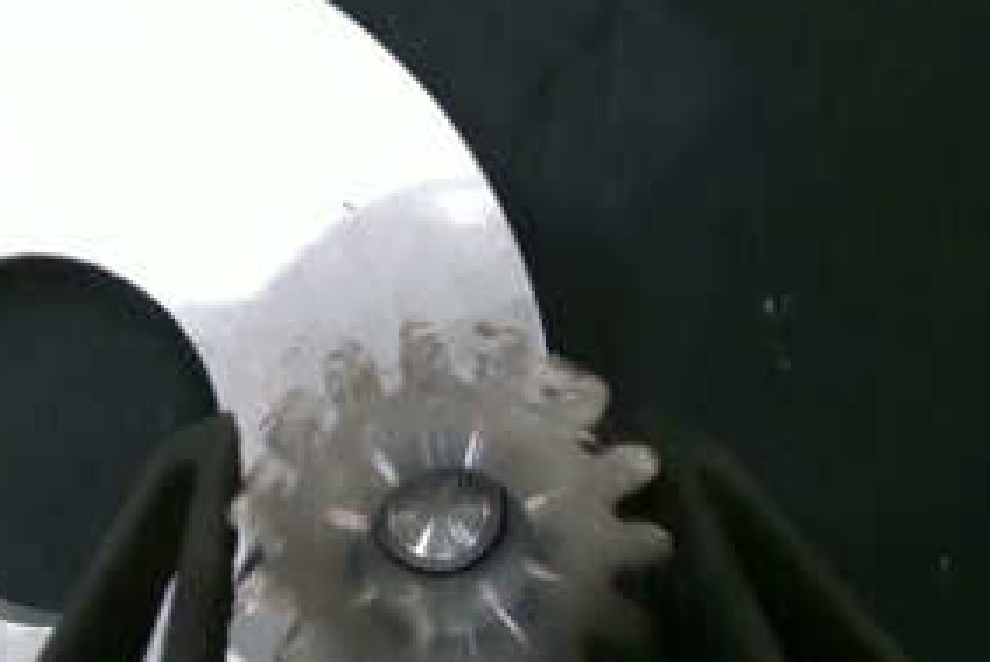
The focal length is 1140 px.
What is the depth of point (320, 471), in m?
0.106
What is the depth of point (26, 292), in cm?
15.8
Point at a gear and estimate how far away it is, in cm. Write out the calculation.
Location: (442, 541)
Opposite edges: (259, 462), (615, 589)
Size in the image = sqrt((615 - 259)**2 + (589 - 462)**2) = 378 px
Actual size ~ 3.5 cm
Distance from the camera = focal length * actual size / size in the image = 1140 * 3.5 / 378 = 10.6 cm
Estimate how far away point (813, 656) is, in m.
0.092
